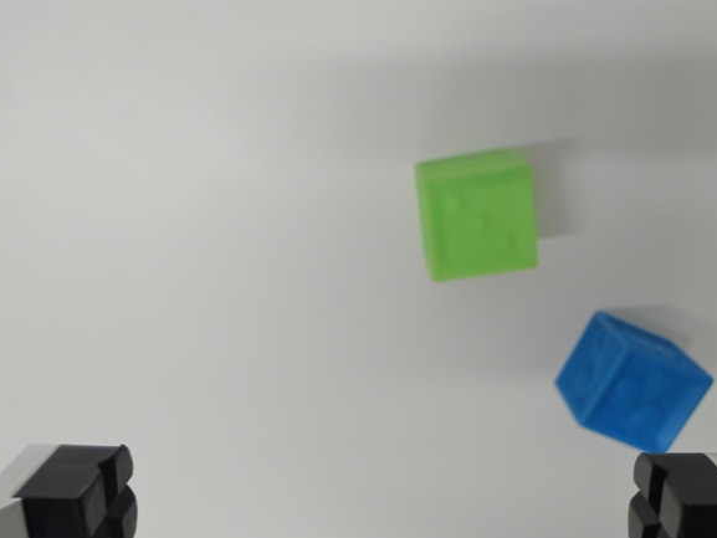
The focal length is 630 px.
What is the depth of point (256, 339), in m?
0.388
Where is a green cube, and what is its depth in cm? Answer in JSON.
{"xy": [476, 198], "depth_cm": 31.2}
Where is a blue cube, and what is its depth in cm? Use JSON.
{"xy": [628, 384], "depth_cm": 34.7}
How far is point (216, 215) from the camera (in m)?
0.363
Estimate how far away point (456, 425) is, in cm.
41.0
